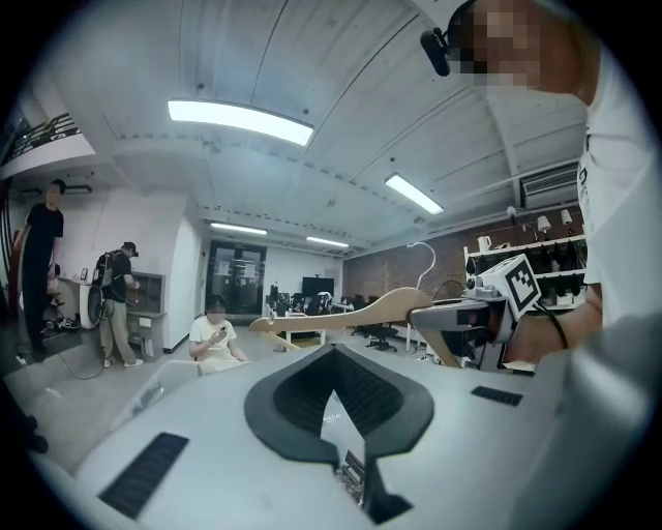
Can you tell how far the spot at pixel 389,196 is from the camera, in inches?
approximately 99.2 in

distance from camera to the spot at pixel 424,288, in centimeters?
approximately 321.0 cm

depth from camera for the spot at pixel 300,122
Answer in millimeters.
approximately 957 mm

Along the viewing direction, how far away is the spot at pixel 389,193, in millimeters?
approximately 2421 mm

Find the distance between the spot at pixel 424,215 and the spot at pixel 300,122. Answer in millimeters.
approximately 3092 mm

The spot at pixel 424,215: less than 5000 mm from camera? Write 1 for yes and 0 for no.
1

